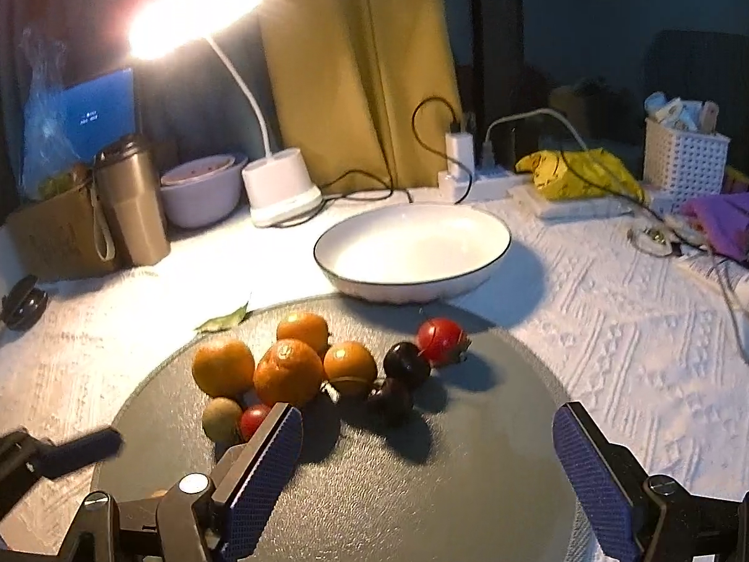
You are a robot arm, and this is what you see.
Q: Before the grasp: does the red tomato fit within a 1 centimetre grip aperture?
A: No.
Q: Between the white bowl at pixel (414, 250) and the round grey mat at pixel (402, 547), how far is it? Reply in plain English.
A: 28 centimetres
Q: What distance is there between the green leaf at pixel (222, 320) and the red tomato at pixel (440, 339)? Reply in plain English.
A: Straight line: 20 centimetres.
